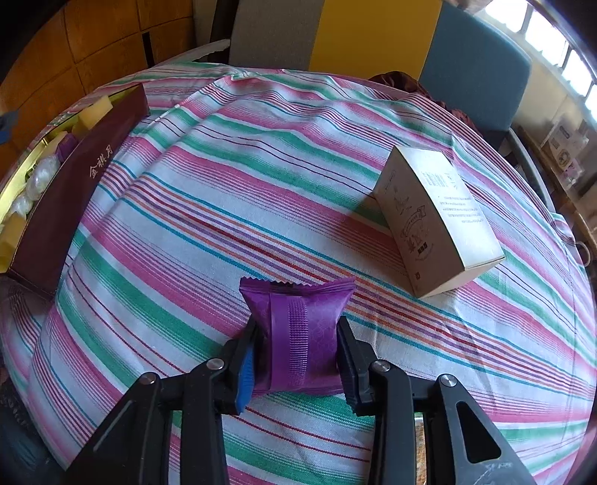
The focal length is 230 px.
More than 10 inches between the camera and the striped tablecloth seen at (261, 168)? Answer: No.
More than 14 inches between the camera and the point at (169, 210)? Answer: No.
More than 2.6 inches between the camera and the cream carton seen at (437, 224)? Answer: Yes.
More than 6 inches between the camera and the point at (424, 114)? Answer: Yes.
